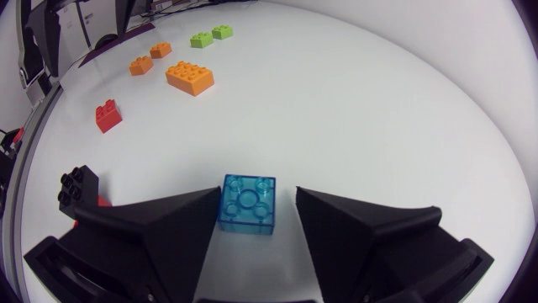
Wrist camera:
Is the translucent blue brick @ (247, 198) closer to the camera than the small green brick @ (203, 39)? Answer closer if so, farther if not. Closer.
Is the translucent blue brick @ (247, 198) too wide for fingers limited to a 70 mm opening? No.
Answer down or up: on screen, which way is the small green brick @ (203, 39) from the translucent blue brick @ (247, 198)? Up.
